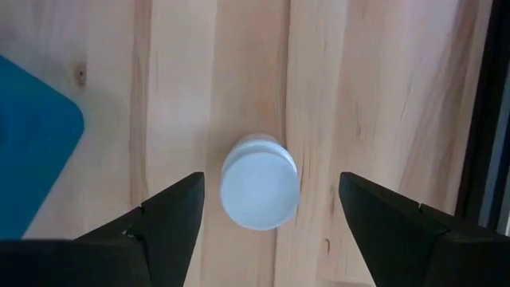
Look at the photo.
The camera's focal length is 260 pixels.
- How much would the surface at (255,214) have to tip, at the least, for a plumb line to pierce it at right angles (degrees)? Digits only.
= 5
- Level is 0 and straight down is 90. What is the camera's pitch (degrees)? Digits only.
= 84
